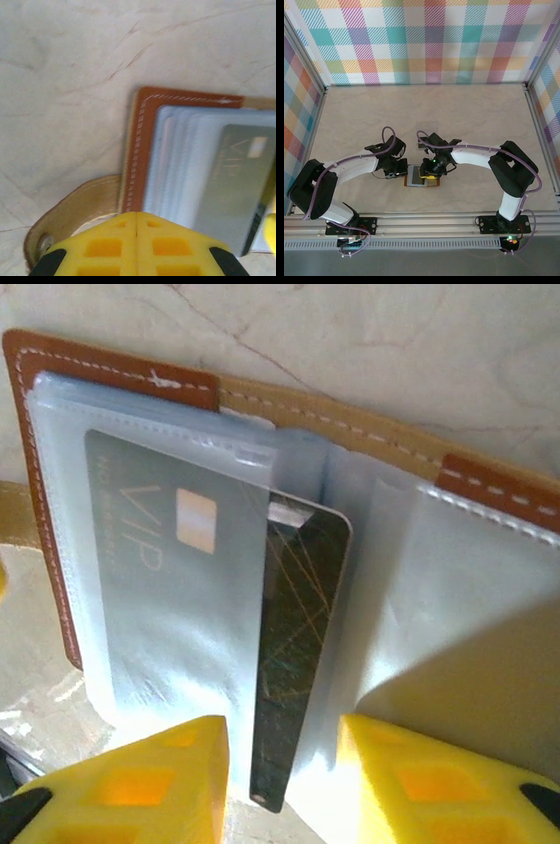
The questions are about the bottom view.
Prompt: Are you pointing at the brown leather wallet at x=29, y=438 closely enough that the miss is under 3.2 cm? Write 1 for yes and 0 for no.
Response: 0

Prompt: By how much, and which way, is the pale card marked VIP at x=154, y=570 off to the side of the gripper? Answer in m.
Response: Should be 0.027 m to the left.

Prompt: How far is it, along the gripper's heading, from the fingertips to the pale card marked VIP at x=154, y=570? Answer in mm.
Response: 18 mm in the pointing direction.

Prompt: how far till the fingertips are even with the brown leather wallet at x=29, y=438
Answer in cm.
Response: Close to 4.5 cm.

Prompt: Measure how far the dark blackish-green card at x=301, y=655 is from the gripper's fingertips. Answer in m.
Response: 0.020 m.

